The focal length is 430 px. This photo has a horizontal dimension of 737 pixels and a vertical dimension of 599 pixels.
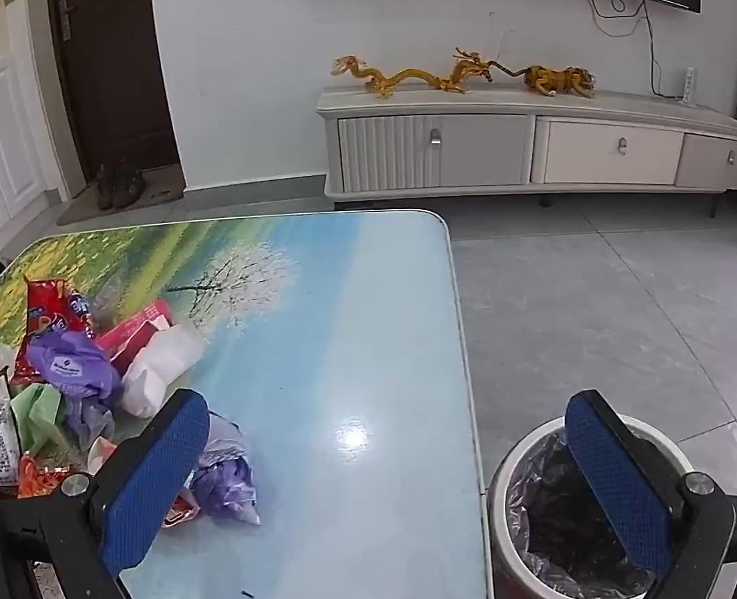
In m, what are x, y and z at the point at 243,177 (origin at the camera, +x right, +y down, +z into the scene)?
(-0.478, -0.458, 1.517)

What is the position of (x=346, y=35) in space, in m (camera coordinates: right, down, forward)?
(-0.082, -0.854, 1.191)

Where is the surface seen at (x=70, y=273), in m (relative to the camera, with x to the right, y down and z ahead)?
(-0.345, -0.024, 0.402)

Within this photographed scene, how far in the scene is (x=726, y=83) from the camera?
118.6 centimetres

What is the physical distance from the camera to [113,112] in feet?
6.086

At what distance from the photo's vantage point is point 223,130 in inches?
54.94

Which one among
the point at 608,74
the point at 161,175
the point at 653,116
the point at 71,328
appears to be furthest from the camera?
the point at 161,175

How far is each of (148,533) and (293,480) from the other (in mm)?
151

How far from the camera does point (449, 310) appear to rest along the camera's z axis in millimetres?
312

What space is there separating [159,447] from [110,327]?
29.6 centimetres

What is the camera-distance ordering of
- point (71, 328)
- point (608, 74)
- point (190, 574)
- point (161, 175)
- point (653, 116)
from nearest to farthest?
1. point (190, 574)
2. point (71, 328)
3. point (653, 116)
4. point (608, 74)
5. point (161, 175)

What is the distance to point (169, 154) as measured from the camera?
2024 mm

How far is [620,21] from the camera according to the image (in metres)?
1.097

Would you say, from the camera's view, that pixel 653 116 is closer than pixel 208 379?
No

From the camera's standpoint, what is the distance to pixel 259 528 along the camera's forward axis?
191 mm

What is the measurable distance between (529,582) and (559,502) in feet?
0.635

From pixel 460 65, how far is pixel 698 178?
0.983m

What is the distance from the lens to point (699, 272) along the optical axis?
1034 millimetres

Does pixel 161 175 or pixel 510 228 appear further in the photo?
pixel 161 175

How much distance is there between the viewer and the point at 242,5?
3.640 feet

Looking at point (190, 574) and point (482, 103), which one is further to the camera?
point (482, 103)

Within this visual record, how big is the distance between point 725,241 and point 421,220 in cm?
147.7

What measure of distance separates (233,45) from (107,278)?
1.177m
